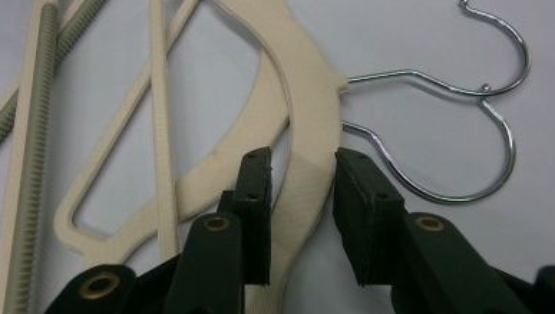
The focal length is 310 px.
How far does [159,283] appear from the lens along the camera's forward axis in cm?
6.5

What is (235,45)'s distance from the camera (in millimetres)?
133

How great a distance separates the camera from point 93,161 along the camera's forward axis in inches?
4.84

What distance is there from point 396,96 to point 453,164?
0.033 metres

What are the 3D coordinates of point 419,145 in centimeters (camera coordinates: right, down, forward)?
(5.3, -0.4, 11.6)

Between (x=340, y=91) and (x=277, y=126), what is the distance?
0.028 m

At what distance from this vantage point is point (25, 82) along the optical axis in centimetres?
12.4

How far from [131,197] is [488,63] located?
0.496 feet

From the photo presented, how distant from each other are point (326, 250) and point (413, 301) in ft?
0.108

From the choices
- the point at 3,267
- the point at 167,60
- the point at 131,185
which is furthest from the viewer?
the point at 167,60

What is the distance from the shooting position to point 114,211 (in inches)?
4.62

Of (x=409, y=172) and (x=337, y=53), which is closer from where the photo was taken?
(x=409, y=172)

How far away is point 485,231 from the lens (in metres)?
0.103

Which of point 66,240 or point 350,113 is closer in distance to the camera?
point 66,240

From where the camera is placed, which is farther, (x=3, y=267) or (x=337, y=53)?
(x=337, y=53)

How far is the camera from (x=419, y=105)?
0.122m

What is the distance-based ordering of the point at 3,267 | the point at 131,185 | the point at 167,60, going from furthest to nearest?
the point at 167,60, the point at 131,185, the point at 3,267

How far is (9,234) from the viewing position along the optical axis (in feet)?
0.321

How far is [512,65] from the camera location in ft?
0.407

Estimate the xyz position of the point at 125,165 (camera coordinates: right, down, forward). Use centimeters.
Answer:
(-6.1, 0.3, 12.4)

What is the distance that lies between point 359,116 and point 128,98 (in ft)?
0.315

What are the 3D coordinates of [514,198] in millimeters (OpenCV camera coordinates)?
(80, 14, 105)

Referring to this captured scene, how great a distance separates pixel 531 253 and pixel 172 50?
158 millimetres
